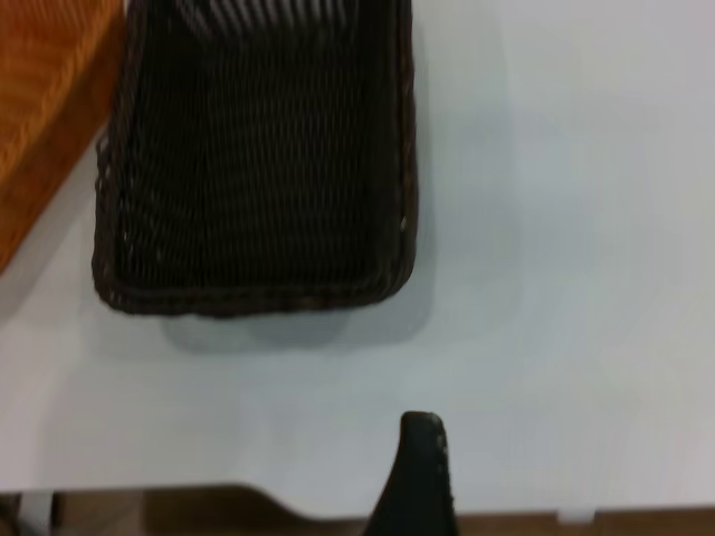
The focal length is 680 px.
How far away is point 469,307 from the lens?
0.468 meters

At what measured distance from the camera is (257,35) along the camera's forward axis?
1.884 feet

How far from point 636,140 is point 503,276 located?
13.9 centimetres

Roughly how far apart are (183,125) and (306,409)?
240 millimetres

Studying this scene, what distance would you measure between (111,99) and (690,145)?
17.54 inches

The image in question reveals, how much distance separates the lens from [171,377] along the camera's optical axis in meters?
0.490

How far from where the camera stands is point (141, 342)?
1.650 ft

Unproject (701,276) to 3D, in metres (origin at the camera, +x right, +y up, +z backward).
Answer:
(0.228, -0.002, -0.448)

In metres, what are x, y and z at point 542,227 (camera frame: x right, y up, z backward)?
(0.134, 0.033, -0.479)

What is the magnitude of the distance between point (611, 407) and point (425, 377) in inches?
4.64

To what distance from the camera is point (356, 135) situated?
1.727 ft

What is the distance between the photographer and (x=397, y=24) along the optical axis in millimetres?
451

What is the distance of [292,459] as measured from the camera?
45.5 cm

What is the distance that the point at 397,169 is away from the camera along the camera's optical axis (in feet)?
1.332

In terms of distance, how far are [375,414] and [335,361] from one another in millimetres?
47

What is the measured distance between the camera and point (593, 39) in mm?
526

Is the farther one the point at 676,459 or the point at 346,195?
the point at 346,195

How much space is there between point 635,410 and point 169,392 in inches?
12.29

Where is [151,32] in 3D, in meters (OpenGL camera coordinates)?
(-0.147, 0.177, -0.502)

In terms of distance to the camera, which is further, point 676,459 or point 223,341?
point 223,341
